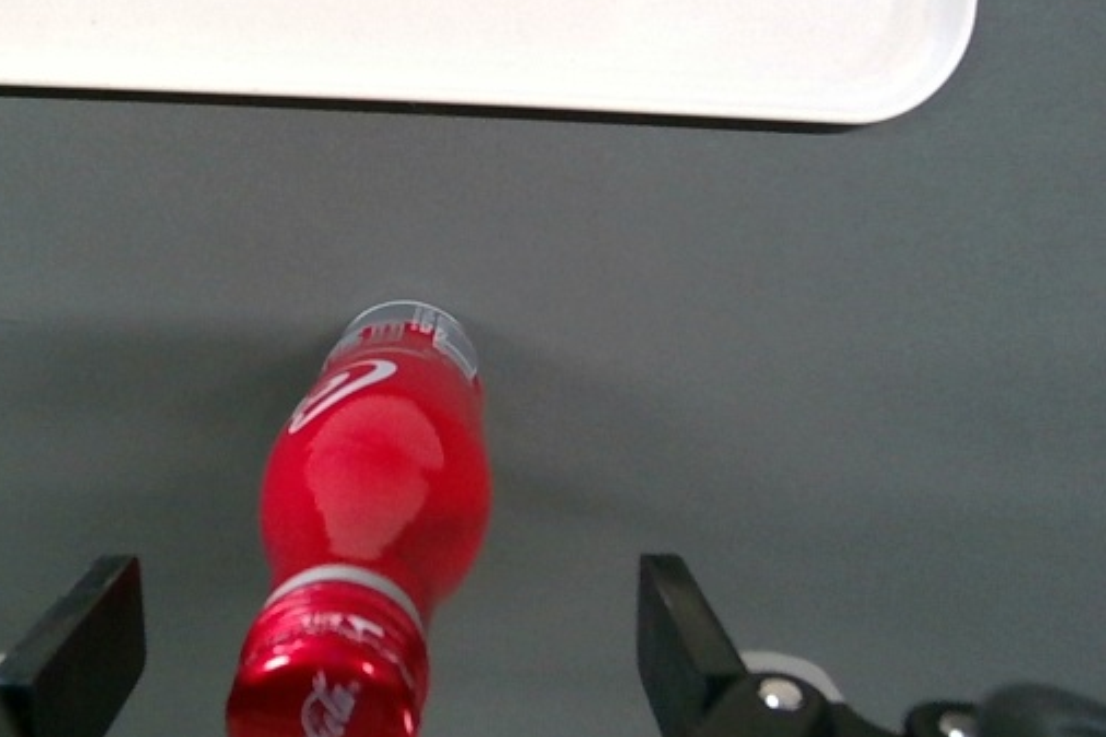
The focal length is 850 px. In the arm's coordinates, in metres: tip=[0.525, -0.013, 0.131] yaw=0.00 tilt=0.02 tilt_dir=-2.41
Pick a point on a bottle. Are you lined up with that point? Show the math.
Bottle: pixel (377, 486)
Where the gripper would land: (381, 570)
Error right in the picture ≈ -0.001 m
Error up in the picture ≈ 0.013 m
Picture right, in the arm's axes = (cos(yaw), sin(yaw)) = (cos(0.00), sin(0.00)) = (1.000, 0.000)
Picture up, in the arm's axes = (-sin(yaw), cos(yaw)) = (0.000, 1.000)
Move = error right × picture right + error up × picture up = -0.001 × (1.000, 0.000) + 0.013 × (0.000, 1.000) = (-0.001, 0.013) m
Goal = tip + move = (0.525, -0.013) + (-0.001, 0.013) = (0.524, 0.000) m
Distance to move = √((-0.001)² + 0.013²) = 0.013 m
Lined up (within 0.02 m)? 0.013 < 0.02, so yes
